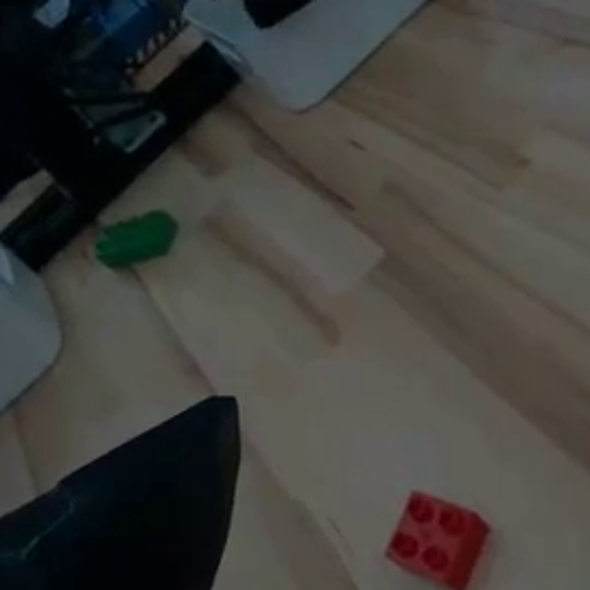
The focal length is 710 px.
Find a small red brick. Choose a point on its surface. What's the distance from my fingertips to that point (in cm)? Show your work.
Where the fingertips would meet: pixel (435, 423), depth ~ 10.9 cm
Small red brick: pixel (438, 538), depth ~ 29.7 cm
Ahead = object depth - fingertip depth = 29.7 - 10.9 = 18.8 cm
Right of the fingertips ~ 1.9 cm
Down from the fingertips ~ 8.1 cm
Total distance = sqrt(ahead**2 + right**2 + down**2) = sqrt(18.8**2 + 1.9**2 + 8.1**2) = 20.6 cm
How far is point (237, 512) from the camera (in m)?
0.380
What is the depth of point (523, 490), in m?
0.312
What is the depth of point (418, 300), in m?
0.402
